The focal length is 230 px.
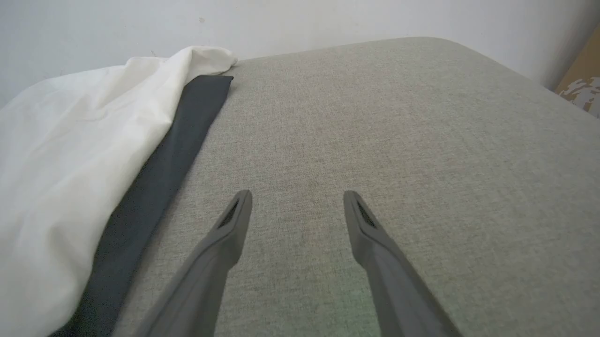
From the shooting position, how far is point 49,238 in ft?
0.379

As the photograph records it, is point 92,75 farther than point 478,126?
Yes

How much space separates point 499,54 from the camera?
21.78 inches

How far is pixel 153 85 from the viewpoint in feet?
0.842

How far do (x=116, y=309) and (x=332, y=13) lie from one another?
1.789 ft

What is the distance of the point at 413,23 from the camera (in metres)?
0.488

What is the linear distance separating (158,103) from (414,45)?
0.348m

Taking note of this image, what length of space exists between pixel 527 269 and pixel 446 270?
4.0cm

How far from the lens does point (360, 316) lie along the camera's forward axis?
0.107m

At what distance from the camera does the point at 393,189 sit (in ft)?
0.479

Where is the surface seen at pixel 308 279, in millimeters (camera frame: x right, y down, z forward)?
(6, 58, 119)

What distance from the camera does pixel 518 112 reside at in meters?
0.193

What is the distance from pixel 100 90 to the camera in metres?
0.261

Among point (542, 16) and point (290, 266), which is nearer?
point (290, 266)

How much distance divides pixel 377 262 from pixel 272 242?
0.073 metres

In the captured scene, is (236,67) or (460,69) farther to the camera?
(236,67)

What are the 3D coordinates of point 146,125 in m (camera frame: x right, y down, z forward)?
(-0.134, -0.036, 0.202)

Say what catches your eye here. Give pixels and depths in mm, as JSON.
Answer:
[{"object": "garment", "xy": [70, 154], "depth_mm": 183}, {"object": "pale wall", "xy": [300, 18], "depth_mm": 464}]
